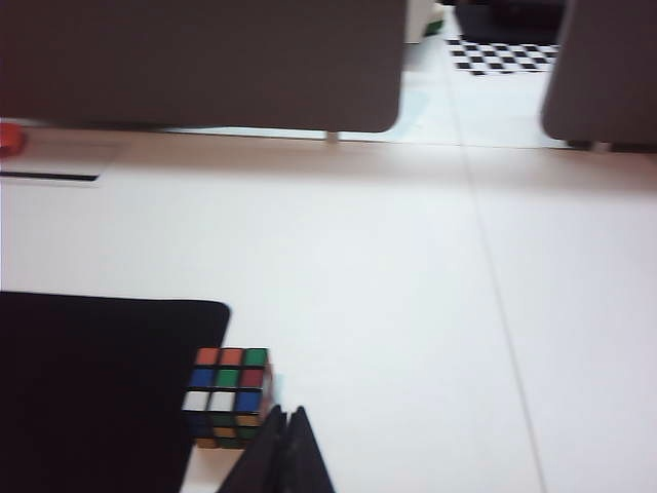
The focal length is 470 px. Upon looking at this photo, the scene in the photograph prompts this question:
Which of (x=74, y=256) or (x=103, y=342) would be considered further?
(x=74, y=256)

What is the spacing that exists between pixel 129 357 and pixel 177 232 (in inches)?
7.18

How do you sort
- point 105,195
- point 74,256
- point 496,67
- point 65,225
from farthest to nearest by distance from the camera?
point 496,67 > point 105,195 > point 65,225 > point 74,256

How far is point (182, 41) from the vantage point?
635 millimetres

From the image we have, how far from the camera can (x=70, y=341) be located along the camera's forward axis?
17.75 inches

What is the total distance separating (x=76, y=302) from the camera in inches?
19.16

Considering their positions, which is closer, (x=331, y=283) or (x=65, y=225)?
(x=331, y=283)

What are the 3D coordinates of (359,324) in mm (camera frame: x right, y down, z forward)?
(26, 79, 469)

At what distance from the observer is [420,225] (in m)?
0.583

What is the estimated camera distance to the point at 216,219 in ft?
1.944

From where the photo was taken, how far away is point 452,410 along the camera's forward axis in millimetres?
401

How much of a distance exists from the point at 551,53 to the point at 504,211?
594mm

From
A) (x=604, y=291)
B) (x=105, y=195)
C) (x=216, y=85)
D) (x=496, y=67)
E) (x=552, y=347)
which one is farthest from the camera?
(x=496, y=67)

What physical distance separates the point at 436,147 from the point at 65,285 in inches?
21.08

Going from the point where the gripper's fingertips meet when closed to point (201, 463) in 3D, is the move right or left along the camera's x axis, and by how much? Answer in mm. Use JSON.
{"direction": "left", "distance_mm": 95}

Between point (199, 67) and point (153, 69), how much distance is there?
0.226 ft

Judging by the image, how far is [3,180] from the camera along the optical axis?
65.8cm

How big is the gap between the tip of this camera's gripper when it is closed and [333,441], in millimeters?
310

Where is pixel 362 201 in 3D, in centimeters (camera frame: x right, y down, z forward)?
(3.8, -5.8, 62.0)

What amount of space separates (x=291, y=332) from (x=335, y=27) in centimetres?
39.6

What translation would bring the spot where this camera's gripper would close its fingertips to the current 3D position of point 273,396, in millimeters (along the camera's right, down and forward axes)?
(-44, 96, 313)

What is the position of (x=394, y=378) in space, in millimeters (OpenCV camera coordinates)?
(55, 121, 423)

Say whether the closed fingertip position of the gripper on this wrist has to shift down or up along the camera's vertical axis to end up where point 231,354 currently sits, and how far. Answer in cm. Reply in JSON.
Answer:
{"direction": "down", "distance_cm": 5.1}

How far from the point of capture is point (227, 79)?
0.668 metres

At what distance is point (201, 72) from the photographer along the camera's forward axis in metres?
0.664

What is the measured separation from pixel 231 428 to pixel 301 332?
128 millimetres
